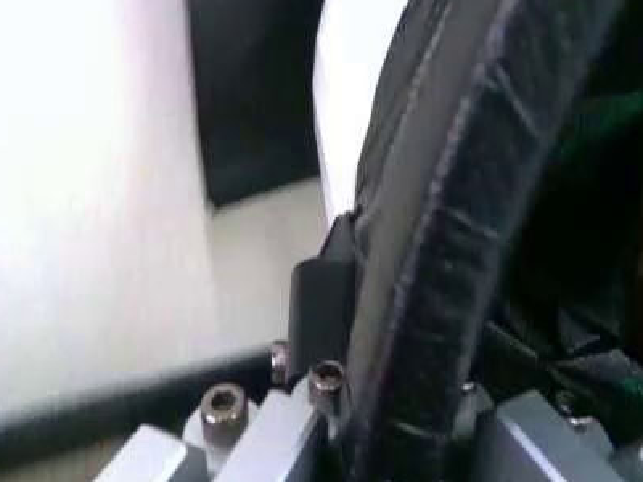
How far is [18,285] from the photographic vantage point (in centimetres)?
36.2

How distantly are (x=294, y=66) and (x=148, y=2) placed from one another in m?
0.090

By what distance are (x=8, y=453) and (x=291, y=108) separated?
33.7cm

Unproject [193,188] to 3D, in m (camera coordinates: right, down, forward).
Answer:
(-0.094, -0.029, 0.382)

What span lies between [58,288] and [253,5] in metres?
0.214

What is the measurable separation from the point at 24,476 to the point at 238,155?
0.310 metres

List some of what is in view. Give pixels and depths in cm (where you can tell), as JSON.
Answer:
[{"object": "round plastic trash bin", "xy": [370, 10]}, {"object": "dark baseboard", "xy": [18, 447], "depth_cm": 44.1}]

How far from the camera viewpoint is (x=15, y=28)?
11.09 inches

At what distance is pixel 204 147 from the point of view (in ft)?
1.086

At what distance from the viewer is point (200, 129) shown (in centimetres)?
32.7

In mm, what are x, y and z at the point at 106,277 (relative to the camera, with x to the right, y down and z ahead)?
(-162, 21, 392)

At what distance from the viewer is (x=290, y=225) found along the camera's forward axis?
435mm

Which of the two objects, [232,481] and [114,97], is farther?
[114,97]

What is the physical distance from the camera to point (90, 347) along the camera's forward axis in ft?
1.375

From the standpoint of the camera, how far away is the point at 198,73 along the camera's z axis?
0.312 metres

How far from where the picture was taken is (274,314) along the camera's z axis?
478mm

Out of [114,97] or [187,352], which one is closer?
[114,97]
